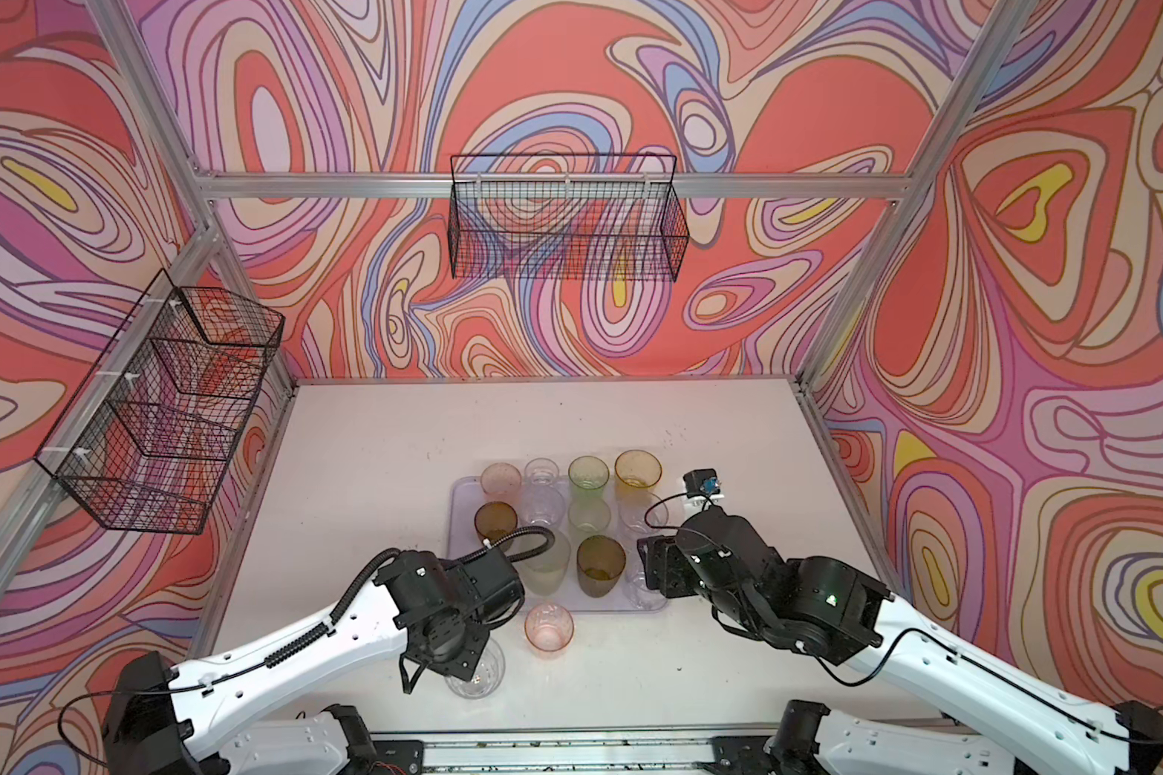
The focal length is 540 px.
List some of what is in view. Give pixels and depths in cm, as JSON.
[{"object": "bright green cup", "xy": [588, 474], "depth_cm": 103.1}, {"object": "peach cup", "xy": [502, 481], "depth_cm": 99.2}, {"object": "yellow plastic cup", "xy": [637, 473], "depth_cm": 102.4}, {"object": "small clear cup", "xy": [541, 474], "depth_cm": 104.6}, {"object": "clear cup", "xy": [635, 502], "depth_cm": 99.2}]
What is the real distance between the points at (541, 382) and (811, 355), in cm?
60.9
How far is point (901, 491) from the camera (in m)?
0.97
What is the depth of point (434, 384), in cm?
125.4
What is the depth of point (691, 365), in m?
1.25
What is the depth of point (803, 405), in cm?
122.0
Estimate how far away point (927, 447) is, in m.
0.90
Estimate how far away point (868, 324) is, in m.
1.06
